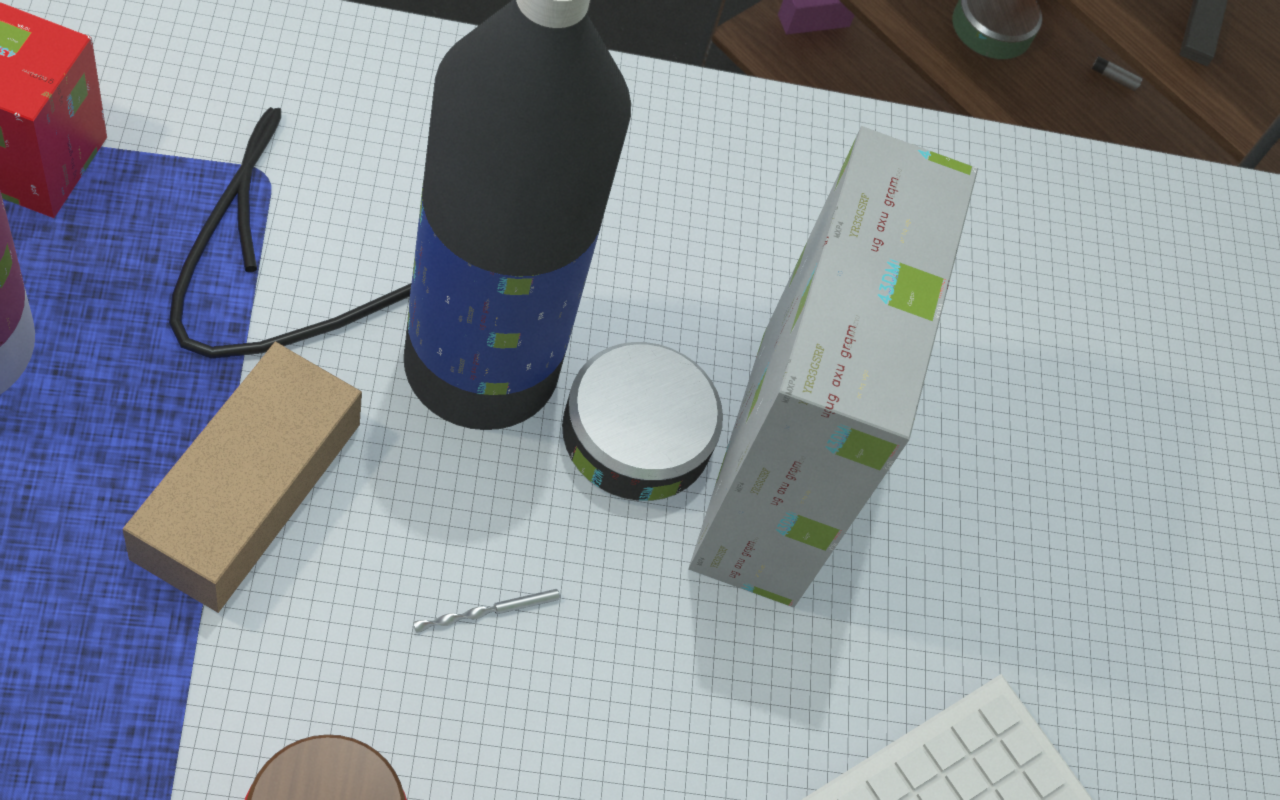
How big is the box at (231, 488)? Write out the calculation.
True size ≈ 13.3 cm
Edges: (164, 579), (322, 369)
Size in pixels = √((322 − 164)² + (579 − 369)²) = 263 px
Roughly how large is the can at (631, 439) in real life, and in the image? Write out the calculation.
True size ≈ 8.8 cm
Edges: (605, 491), (676, 351)
Size in pixels = √((676 − 605)² + (491 − 351)²) = 157 px
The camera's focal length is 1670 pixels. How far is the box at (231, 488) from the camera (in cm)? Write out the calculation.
Distance from the camera = focal length × true size / size in pixels = 1670 × 13.3 / 263 = 84.5 cm
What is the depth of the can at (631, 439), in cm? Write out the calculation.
Distance from the camera = focal length × true size / size in pixels = 1670 × 8.8 / 157 = 93.6 cm
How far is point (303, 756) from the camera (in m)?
0.678
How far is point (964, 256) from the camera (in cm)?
103.6
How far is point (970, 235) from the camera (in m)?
1.045
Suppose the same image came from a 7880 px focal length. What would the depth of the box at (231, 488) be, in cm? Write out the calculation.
Distance from the camera = focal length × true size / size in pixels = 7880 × 13.3 / 263 = 398.5 cm
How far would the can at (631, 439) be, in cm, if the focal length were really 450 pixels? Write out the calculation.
Distance from the camera = focal length × true size / size in pixels = 450 × 8.8 / 157 = 25.2 cm
